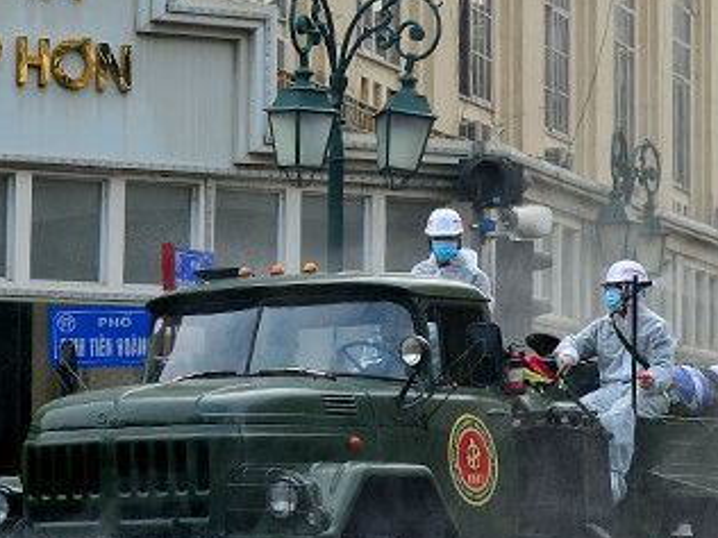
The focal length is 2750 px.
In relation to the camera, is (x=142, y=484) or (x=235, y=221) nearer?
(x=142, y=484)

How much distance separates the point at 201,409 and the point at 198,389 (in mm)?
400

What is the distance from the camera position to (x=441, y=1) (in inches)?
1204

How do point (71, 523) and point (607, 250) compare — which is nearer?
point (71, 523)

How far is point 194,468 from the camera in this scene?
1363cm

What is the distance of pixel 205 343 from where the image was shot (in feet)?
49.1

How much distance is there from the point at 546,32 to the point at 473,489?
20.7 meters

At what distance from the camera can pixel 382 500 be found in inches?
555

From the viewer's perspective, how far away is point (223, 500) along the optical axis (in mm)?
13550

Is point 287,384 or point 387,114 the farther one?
point 387,114

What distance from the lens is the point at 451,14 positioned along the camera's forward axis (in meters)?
31.0

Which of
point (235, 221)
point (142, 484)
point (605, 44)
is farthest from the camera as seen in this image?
point (605, 44)

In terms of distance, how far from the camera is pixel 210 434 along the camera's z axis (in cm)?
1362

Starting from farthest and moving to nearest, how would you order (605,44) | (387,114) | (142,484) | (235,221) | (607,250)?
(605,44) > (607,250) > (235,221) > (387,114) > (142,484)

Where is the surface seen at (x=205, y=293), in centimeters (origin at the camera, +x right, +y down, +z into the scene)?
(-84, 14, 1511)

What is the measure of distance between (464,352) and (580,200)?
54.4 ft

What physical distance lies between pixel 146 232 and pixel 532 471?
950 cm

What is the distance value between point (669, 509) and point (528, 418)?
1475 millimetres

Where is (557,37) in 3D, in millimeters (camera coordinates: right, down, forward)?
(2573, -2999, 35492)

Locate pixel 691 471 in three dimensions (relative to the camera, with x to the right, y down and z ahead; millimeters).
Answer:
(2008, 1219, 16585)

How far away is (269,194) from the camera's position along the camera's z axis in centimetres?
2490

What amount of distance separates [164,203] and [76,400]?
979cm

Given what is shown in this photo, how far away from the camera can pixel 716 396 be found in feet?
57.0
